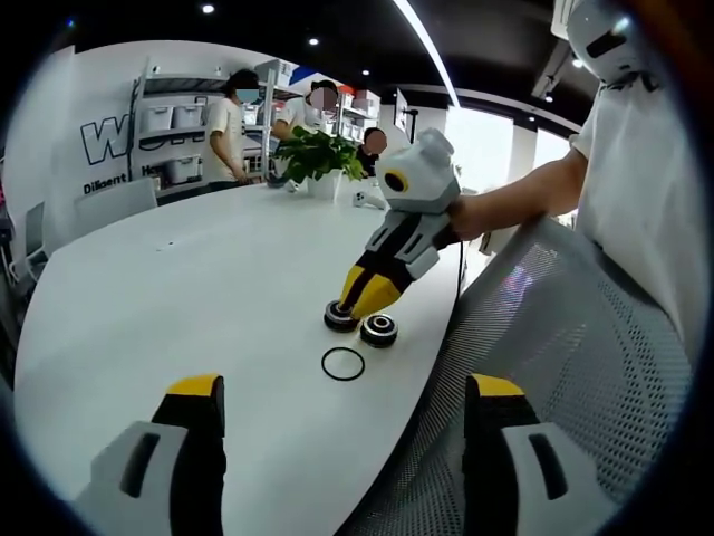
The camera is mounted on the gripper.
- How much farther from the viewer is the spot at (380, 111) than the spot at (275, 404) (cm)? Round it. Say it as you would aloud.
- Four hundred sixty-one centimetres.
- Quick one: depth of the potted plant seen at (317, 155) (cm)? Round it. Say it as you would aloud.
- Eighty-one centimetres.
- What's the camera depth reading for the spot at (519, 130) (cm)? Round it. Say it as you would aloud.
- Three hundred fifty-nine centimetres.
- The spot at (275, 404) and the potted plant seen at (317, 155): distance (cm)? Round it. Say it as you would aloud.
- Eighty-five centimetres.
